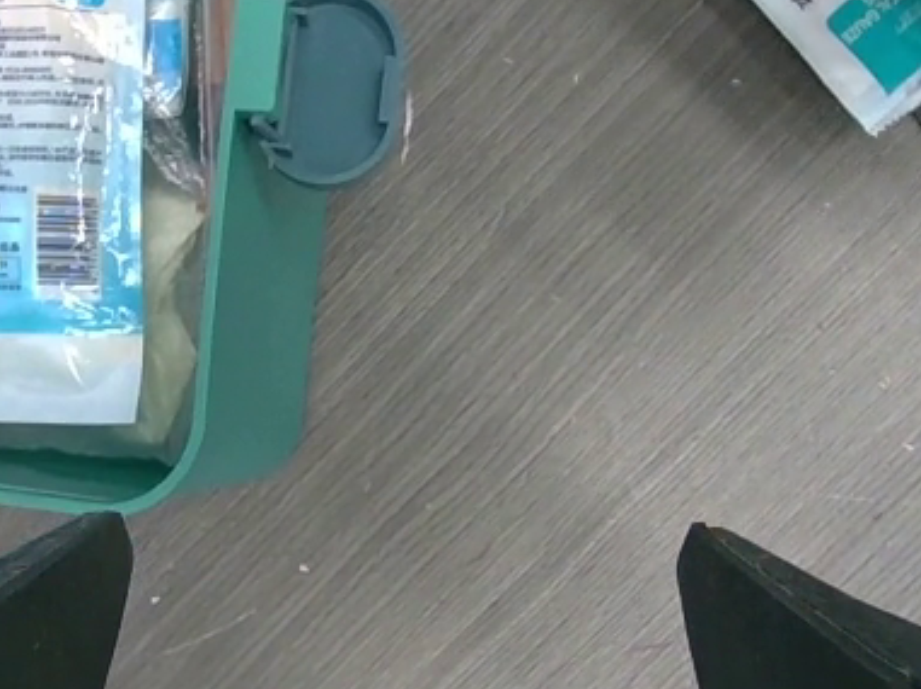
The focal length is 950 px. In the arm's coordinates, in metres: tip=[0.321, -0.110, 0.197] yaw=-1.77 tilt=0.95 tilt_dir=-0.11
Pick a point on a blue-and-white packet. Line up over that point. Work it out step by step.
Blue-and-white packet: pixel (883, 32)
Going straight down, the gripper lands at: (469, 511)
Error right in the image: about 0.135 m
Error up in the image: about 0.155 m
Image right, in the arm's axes = (cos(yaw), sin(yaw)) = (cos(-1.77), sin(-1.77)) = (-0.198, -0.980)
Image up, in the arm's axes = (-sin(yaw), cos(yaw)) = (0.980, -0.198)
Move = error right * image right + error up * image up = 0.135 * (-0.198, -0.980) + 0.155 * (0.980, -0.198) = (0.125, -0.163) m
Goal = tip + move = (0.321, -0.110) + (0.125, -0.163) = (0.446, -0.273) m
Length of the move = sqrt(0.125^2 + (-0.163)^2) = 0.205 m
Lined up to begin with (within 0.02 m)? 0.205 >= 0.02, so no
